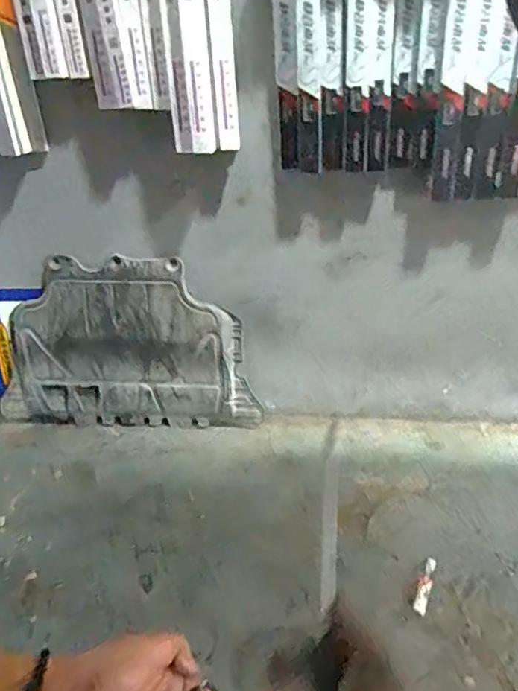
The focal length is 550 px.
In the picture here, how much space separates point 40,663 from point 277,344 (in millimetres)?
1844

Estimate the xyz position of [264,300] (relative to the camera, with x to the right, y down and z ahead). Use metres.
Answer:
(0.022, -0.184, 2.104)

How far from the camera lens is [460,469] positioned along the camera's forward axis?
2135mm

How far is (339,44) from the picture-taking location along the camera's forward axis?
153.1cm

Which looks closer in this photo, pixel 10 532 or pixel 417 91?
pixel 417 91

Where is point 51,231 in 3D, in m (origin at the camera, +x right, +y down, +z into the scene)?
(-0.801, -0.451, 2.086)

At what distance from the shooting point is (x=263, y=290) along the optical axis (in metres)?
2.09

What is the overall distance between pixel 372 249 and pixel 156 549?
1.30m

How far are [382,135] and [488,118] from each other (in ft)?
1.06

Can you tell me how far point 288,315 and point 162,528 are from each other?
2.987 feet

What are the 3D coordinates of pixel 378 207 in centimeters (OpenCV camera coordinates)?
(42.1, -49.3, 188.1)

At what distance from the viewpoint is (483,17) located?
4.792ft

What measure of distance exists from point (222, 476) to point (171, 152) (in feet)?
3.93

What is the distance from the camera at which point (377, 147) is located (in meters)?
1.74

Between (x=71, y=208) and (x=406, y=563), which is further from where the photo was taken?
(x=71, y=208)

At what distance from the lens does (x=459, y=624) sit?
5.291 ft

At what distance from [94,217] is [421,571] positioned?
1647 mm

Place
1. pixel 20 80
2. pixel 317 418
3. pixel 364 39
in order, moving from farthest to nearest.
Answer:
pixel 317 418 > pixel 20 80 > pixel 364 39

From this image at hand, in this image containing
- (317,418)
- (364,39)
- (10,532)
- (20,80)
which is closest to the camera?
(364,39)

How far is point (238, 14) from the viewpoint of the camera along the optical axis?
1.62 metres

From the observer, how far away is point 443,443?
224.4 cm

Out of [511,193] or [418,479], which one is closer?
[511,193]

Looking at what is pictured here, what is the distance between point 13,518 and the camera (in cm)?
197.2
